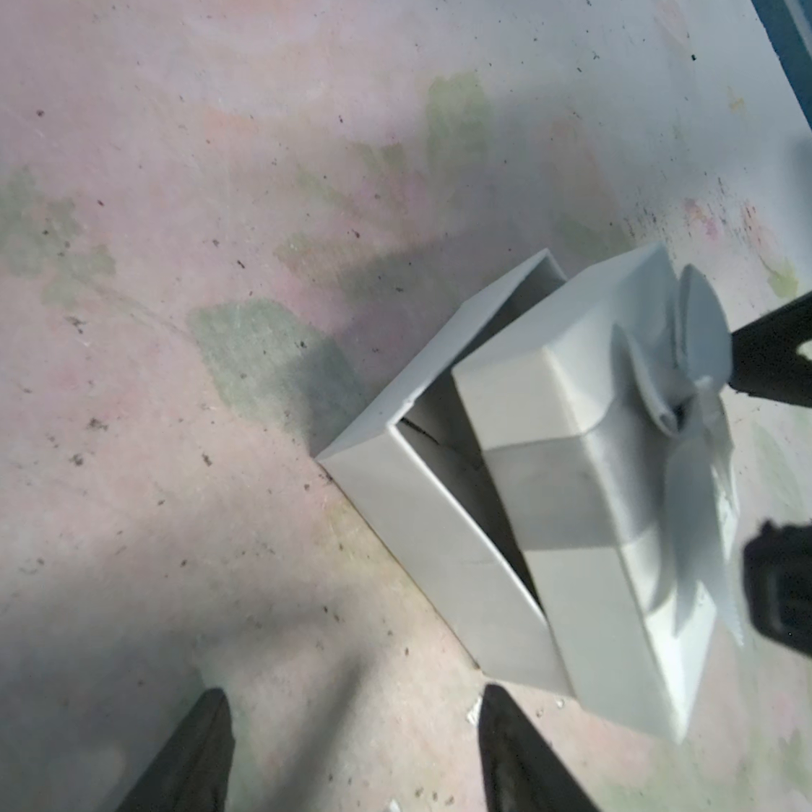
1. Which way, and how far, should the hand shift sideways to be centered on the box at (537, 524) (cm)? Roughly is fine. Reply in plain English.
Something like 3 centimetres right.
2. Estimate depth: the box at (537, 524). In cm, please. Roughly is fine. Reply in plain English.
Close to 9 centimetres.
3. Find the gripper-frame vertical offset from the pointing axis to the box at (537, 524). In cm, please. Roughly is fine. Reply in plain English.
Shift 3 centimetres up to line up.
